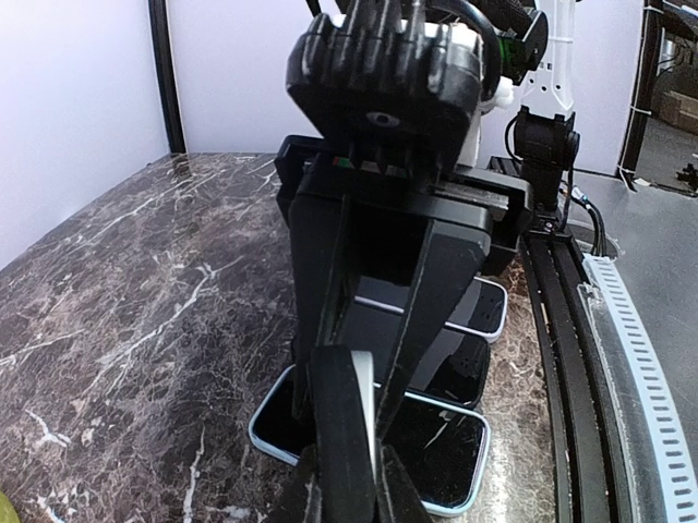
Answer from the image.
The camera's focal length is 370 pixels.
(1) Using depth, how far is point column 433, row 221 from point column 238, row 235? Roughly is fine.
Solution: ~36 cm
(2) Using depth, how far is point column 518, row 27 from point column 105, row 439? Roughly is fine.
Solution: ~39 cm
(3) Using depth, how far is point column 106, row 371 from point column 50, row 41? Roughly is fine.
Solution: ~59 cm
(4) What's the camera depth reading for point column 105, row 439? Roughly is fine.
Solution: ~22 cm
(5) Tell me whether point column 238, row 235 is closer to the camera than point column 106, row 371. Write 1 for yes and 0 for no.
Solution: 0
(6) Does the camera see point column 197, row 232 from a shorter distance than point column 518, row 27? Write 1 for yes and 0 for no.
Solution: 0
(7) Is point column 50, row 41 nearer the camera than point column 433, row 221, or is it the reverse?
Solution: point column 433, row 221
